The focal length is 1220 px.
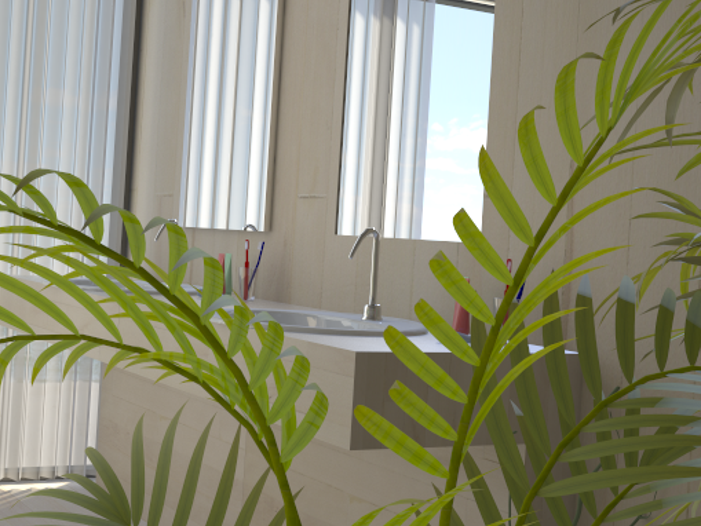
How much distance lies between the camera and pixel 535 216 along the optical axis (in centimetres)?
259

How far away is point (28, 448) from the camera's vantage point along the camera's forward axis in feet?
14.5

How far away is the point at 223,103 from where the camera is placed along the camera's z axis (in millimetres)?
3912

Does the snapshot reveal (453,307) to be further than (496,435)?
Yes

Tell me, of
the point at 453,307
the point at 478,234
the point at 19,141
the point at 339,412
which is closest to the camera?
the point at 478,234

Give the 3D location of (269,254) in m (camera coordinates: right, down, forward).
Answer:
(-0.24, -0.03, 3.64)

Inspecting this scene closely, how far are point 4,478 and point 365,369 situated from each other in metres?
2.69

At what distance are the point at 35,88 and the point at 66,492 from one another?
3495 mm

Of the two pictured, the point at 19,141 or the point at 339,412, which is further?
the point at 19,141

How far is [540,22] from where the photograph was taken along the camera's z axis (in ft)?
8.54

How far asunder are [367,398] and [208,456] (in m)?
1.54

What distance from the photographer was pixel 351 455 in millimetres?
2931

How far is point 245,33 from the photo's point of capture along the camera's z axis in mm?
3793

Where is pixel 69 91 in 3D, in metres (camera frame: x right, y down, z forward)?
(-1.03, -0.63, 4.43)

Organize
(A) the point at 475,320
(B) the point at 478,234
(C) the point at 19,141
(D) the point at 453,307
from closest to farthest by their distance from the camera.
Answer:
(B) the point at 478,234 → (A) the point at 475,320 → (D) the point at 453,307 → (C) the point at 19,141

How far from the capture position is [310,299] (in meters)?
3.41

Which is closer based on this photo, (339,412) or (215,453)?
(339,412)

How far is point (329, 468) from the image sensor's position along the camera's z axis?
302cm

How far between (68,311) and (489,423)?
2786 mm

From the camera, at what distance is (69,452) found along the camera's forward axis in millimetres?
4459

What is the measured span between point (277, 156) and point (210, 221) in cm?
45

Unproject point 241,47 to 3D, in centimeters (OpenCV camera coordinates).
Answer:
(-34, -68, 382)

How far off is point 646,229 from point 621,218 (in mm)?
70
